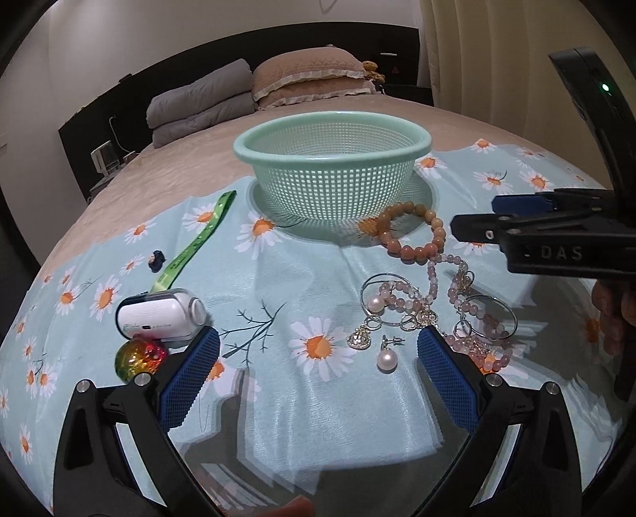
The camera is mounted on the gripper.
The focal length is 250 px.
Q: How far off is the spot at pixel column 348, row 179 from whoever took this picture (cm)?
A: approximately 17.8 centimeters
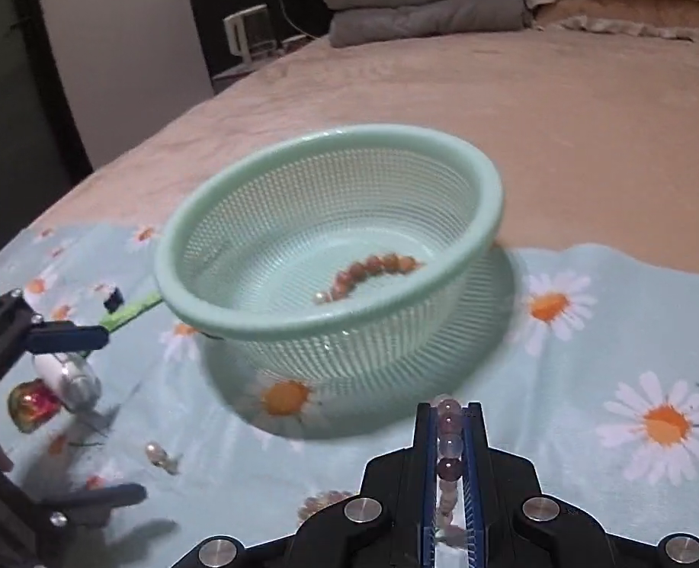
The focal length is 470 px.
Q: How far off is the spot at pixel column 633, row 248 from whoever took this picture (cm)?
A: approximately 28.0 centimeters
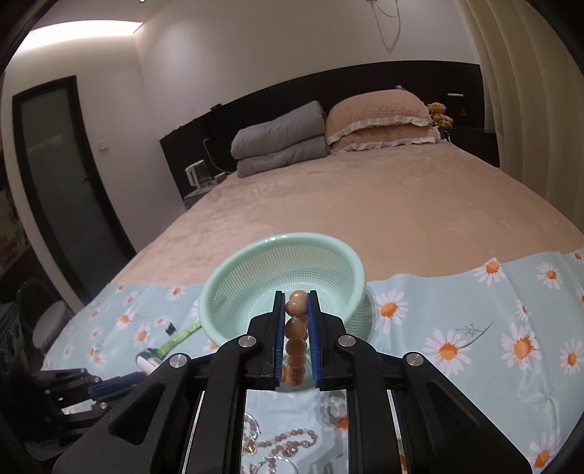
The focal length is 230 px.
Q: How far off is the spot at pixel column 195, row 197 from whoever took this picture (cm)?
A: approximately 169.3 centimeters
